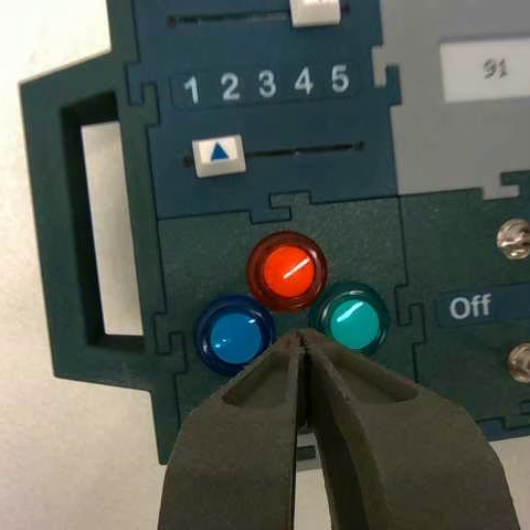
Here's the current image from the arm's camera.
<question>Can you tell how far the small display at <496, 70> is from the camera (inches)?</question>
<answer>8.1</answer>
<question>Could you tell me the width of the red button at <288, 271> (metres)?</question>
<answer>0.033</answer>
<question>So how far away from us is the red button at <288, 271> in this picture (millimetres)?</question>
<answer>191</answer>
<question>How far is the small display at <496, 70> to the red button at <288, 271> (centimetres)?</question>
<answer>12.7</answer>
